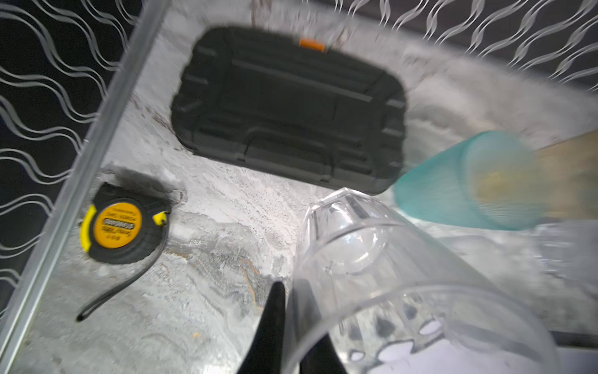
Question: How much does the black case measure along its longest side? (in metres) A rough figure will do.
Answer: approx. 0.24m

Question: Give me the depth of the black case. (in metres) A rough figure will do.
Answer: approx. 0.22m

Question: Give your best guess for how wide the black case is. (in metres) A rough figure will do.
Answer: approx. 0.14m

